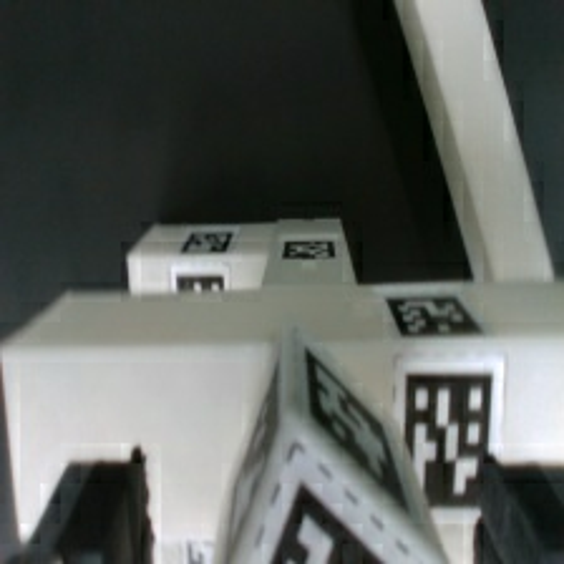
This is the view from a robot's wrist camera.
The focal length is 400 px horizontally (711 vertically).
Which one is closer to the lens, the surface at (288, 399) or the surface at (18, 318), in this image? the surface at (288, 399)
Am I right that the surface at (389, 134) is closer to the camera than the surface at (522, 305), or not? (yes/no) no
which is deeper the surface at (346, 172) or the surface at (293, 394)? the surface at (346, 172)
